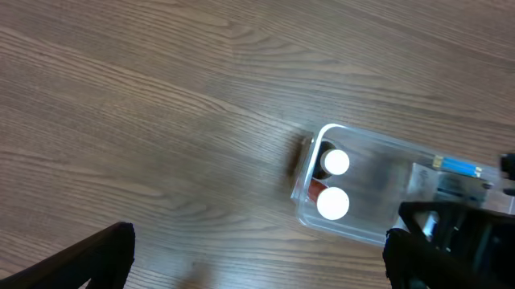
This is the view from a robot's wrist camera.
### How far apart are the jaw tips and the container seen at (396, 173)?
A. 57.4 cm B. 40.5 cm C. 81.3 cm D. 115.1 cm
B

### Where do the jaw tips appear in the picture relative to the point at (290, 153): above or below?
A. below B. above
A

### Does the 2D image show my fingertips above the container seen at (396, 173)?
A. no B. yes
A

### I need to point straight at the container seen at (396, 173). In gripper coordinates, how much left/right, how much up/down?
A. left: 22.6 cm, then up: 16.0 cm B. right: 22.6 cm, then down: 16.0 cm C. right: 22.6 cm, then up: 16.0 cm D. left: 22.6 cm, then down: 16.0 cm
B

